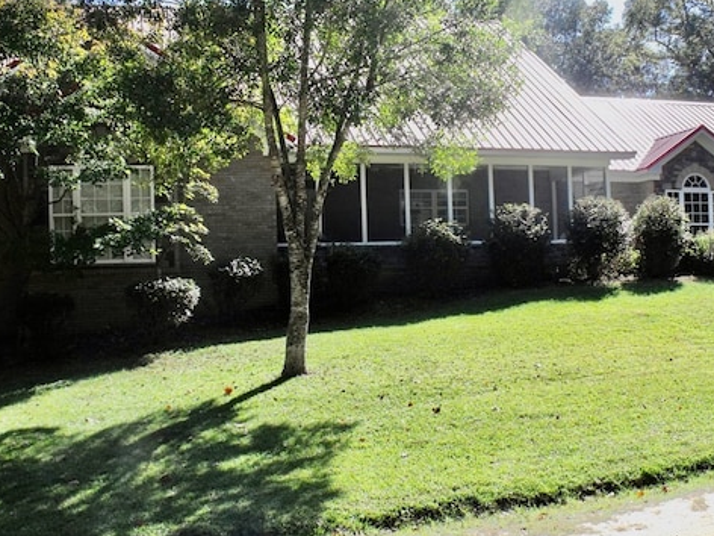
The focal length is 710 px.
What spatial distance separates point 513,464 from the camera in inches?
251

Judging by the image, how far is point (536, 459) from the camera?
6467mm

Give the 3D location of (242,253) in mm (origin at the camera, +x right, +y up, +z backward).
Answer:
(-2290, 288, -14524)

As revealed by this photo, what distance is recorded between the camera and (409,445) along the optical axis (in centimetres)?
692

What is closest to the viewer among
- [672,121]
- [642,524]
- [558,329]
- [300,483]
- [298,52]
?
[642,524]

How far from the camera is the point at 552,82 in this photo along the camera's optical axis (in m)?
21.2

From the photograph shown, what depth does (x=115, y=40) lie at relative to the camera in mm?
9096

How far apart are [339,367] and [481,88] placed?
4.20 meters

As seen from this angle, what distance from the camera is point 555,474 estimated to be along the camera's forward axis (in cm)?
610

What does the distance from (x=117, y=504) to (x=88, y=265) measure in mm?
7673

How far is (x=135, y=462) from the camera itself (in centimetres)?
680

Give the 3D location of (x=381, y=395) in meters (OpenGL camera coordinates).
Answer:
(0.30, -1.53, -8.50)

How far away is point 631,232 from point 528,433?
32.7ft

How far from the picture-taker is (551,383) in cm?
869

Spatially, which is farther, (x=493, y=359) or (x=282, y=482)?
(x=493, y=359)

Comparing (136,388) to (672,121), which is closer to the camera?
(136,388)

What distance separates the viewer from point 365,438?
7.19 m

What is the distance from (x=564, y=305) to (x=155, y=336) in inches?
294

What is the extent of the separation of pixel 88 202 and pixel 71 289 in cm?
173

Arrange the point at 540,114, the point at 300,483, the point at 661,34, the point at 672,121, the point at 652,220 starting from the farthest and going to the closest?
the point at 661,34 > the point at 672,121 > the point at 540,114 > the point at 652,220 > the point at 300,483

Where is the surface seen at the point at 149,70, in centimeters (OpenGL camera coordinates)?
(-247, 235, -867)

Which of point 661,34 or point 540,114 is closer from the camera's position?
point 540,114

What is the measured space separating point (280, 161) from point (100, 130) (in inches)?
182
